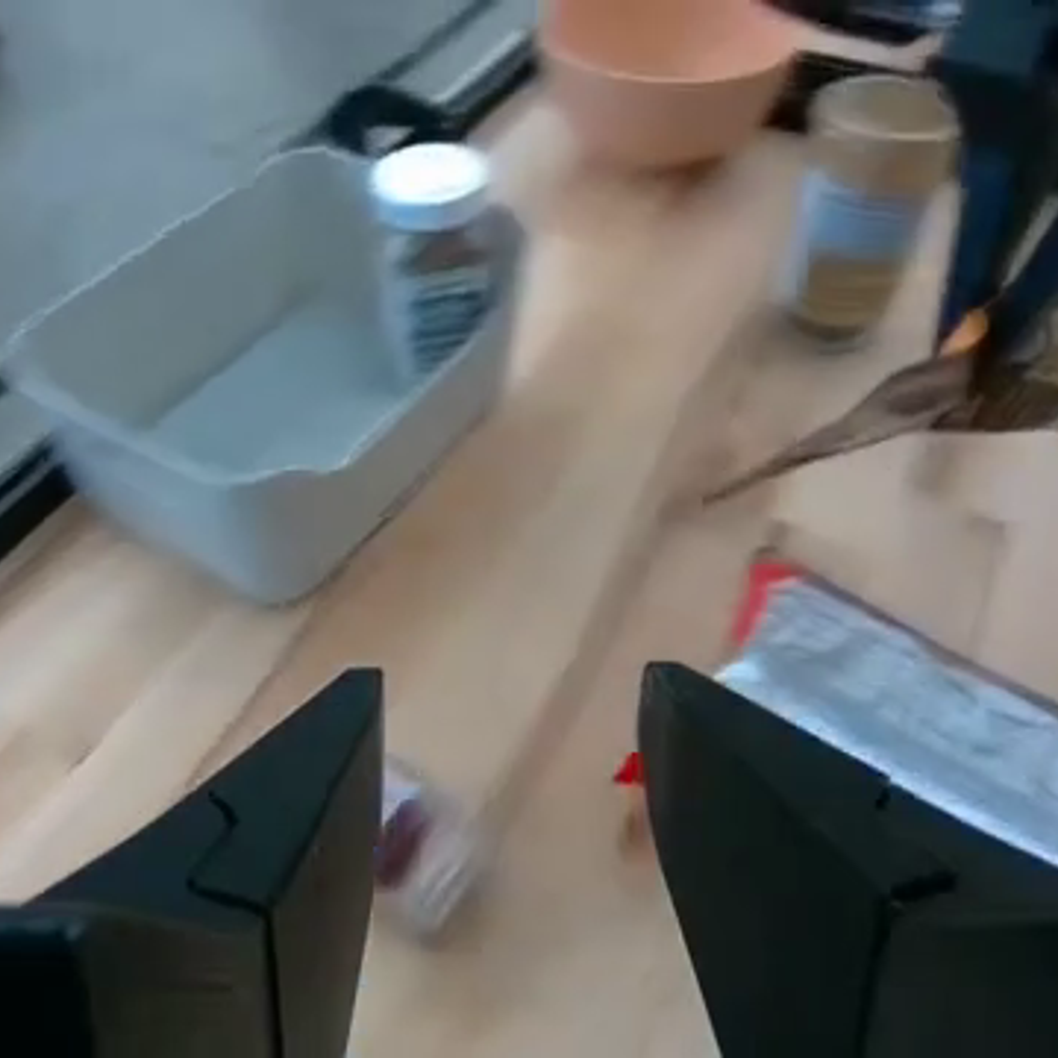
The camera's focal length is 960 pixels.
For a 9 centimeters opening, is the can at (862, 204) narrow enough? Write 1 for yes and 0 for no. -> 1
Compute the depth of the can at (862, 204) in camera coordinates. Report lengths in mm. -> Roughly 407 millimeters
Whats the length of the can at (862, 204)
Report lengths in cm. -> Roughly 11.3 centimeters
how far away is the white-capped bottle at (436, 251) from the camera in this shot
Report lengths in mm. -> Roughly 382 millimeters
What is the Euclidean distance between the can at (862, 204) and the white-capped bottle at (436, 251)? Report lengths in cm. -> Roughly 18.8 centimeters
